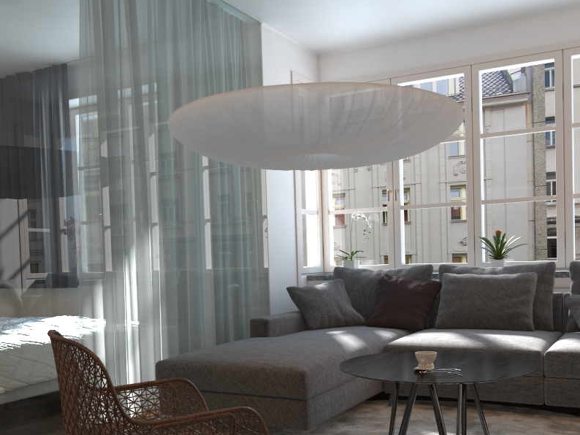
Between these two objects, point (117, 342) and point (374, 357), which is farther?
point (117, 342)

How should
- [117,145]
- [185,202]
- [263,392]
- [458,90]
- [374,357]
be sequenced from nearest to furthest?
1. [374,357]
2. [263,392]
3. [117,145]
4. [185,202]
5. [458,90]

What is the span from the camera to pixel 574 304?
4.05 meters

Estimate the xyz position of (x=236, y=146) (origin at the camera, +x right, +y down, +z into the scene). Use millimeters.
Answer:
(-244, -322, 3014)

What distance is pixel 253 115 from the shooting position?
8.96 ft

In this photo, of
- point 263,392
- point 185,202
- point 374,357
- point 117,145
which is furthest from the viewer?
point 185,202

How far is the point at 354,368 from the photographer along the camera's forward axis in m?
2.71

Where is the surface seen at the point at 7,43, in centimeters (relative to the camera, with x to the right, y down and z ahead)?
(-132, -81, 317)

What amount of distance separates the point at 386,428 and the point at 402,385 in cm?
50

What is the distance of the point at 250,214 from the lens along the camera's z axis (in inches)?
192

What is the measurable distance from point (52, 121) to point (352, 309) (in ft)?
8.15

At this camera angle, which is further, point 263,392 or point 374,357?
point 263,392

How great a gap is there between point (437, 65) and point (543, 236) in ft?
181

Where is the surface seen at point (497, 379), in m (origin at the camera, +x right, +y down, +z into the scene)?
(0.78, 0.61, 2.37)

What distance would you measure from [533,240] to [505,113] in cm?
1180

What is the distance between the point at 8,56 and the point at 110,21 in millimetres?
762

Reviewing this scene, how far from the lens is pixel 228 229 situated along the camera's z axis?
15.2ft

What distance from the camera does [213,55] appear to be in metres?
4.61

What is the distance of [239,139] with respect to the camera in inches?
115

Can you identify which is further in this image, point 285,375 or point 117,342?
point 117,342

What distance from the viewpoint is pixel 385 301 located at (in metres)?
4.67

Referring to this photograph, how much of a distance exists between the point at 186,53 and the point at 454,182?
5955cm

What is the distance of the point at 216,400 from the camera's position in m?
3.38
